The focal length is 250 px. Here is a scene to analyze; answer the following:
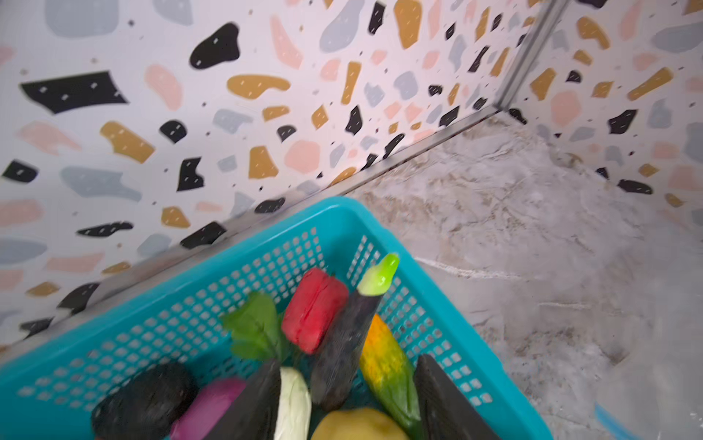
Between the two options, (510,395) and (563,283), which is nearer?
(510,395)

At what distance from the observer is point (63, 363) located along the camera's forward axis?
0.609 feet

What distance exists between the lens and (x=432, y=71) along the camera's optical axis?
0.395 m

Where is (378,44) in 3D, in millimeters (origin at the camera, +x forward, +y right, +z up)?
(308, 40, 218)

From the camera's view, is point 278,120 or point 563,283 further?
point 563,283

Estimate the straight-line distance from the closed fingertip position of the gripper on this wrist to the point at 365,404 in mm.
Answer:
197

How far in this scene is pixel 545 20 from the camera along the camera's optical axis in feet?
1.469

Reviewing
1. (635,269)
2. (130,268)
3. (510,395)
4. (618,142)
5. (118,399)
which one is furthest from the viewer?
(618,142)

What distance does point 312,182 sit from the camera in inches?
15.95

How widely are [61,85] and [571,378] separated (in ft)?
1.752

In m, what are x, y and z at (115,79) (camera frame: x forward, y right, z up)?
(0.195, -0.183, 0.113)

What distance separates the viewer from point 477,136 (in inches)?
19.08

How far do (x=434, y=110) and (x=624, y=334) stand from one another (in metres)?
0.408

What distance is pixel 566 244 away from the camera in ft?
1.196

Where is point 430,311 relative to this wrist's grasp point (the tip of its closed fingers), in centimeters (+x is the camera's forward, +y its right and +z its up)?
(11.6, 7.2, -1.2)

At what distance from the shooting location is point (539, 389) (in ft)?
0.883

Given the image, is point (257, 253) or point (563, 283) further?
point (563, 283)

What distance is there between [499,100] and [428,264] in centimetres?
46.0

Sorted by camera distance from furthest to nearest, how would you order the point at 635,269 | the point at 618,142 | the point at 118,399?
the point at 618,142 > the point at 635,269 > the point at 118,399

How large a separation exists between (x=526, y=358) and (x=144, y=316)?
1.281 feet

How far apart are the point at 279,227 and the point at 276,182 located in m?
0.143

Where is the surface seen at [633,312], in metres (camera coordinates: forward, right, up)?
(0.316, 0.368, -0.095)

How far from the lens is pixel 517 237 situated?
1.211ft

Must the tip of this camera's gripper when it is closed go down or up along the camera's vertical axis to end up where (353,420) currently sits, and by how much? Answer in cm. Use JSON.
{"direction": "down", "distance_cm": 9.9}

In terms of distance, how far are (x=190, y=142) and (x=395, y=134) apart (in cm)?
32.4

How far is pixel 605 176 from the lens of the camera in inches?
19.34

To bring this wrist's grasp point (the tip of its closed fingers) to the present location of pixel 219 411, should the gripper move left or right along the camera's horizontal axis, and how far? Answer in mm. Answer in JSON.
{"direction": "left", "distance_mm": 102}
